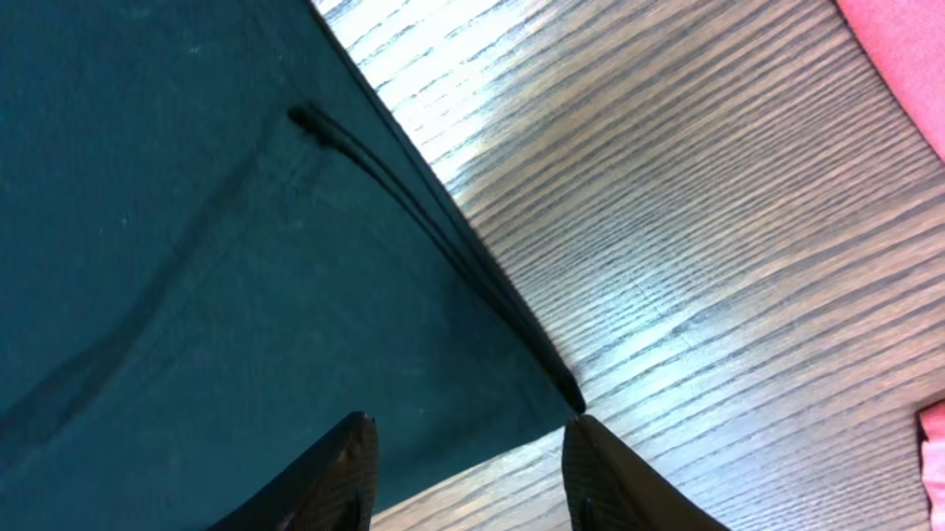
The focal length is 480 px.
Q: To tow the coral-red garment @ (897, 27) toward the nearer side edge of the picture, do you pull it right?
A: yes
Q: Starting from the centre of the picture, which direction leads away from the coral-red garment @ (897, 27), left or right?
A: left
